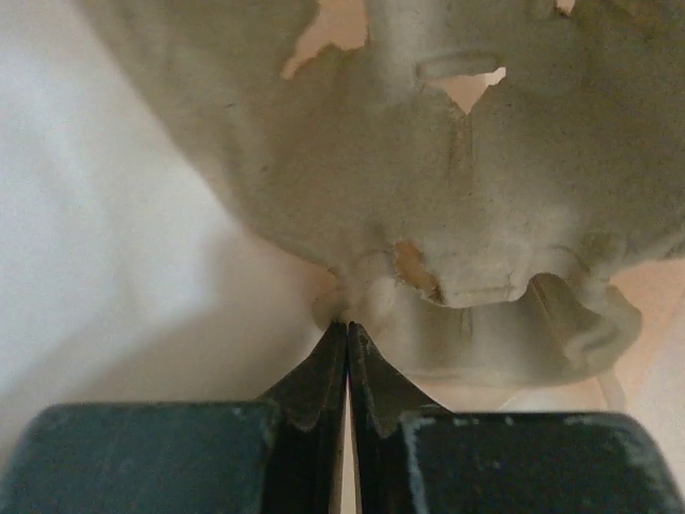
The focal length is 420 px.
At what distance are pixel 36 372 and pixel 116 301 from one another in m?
0.040

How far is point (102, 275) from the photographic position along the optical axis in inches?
6.40

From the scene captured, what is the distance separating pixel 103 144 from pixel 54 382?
98 mm

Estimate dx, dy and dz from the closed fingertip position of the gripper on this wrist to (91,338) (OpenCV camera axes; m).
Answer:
(-0.104, 0.013, 0.020)

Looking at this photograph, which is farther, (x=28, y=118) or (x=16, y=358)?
(x=16, y=358)

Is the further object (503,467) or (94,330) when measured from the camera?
(94,330)

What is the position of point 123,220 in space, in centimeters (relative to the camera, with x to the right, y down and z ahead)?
(-8.7, -1.7, 15.9)

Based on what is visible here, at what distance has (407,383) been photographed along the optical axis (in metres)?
0.079

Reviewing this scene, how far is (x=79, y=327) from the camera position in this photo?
16.5 centimetres

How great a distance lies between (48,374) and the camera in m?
0.166

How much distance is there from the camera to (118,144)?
14.9 centimetres

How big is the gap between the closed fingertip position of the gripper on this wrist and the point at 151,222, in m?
0.085

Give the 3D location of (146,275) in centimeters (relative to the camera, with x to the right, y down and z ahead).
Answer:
(-8.3, 0.5, 17.0)

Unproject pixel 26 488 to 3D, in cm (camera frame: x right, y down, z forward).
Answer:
(-2.3, 1.6, 2.9)

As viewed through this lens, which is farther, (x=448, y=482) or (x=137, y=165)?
(x=137, y=165)

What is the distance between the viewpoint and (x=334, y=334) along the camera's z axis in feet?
0.413

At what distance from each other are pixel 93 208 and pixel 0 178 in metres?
0.028

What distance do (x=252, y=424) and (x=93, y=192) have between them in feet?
0.476

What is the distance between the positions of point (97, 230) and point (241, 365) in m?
0.088

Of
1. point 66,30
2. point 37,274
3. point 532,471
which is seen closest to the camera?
point 532,471

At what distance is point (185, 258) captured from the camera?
175mm

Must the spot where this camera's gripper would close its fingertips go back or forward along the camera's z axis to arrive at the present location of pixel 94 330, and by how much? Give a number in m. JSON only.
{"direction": "forward", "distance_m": 0.019}

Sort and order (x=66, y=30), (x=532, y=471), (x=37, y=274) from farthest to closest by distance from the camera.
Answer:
(x=37, y=274), (x=66, y=30), (x=532, y=471)

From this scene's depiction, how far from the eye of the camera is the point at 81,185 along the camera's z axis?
149mm

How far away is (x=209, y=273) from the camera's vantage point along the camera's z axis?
0.182m

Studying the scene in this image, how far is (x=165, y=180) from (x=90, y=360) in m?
0.081

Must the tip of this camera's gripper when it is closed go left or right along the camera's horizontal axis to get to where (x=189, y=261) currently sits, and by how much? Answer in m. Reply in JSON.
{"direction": "left", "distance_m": 0.066}
